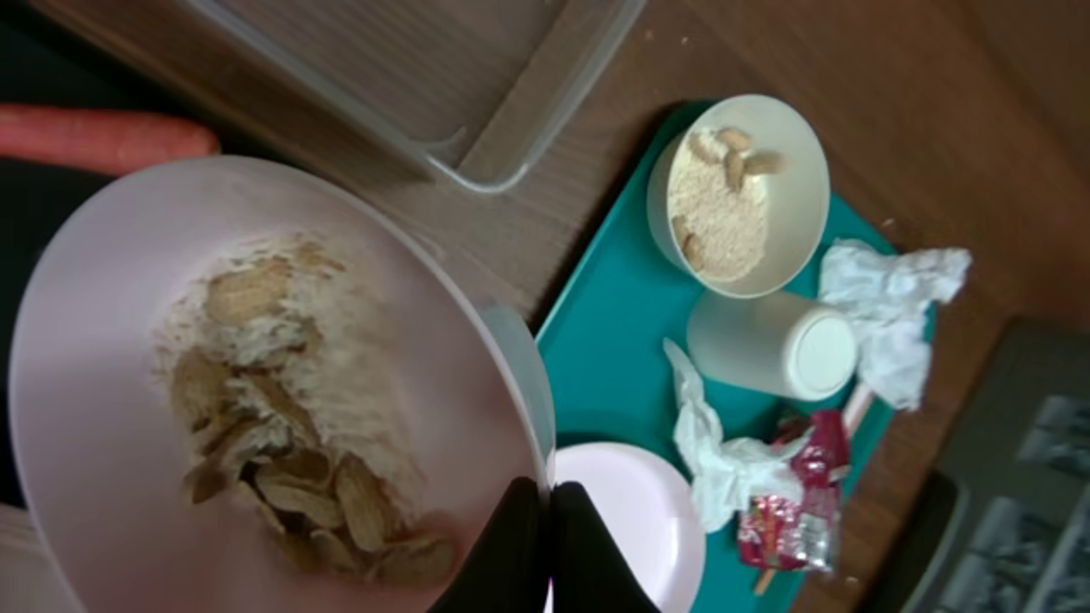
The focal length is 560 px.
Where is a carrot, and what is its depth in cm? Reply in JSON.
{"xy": [99, 142], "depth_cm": 23.6}
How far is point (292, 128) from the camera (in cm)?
28.6
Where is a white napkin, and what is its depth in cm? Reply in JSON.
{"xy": [883, 288], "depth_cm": 40.6}
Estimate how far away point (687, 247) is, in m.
0.352
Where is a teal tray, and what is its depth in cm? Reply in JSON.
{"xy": [625, 300], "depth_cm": 36.4}
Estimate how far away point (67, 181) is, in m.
0.253
